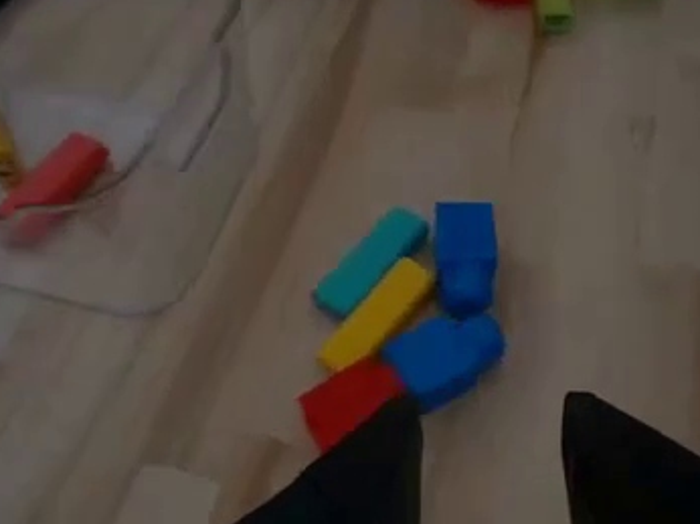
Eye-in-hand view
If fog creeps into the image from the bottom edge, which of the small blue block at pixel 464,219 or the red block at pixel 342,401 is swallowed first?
The red block
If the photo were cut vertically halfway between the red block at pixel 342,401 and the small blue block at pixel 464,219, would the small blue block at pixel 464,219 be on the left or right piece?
Right
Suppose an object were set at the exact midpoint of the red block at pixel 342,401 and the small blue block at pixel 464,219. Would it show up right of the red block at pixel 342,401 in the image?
Yes
